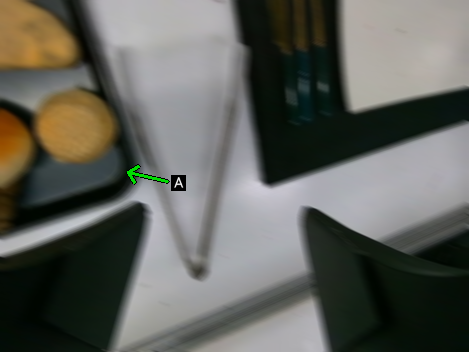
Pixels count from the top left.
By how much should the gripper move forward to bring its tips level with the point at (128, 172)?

About 4.4 inches along the axis.

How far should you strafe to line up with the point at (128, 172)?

About 4.1 inches left, I think.

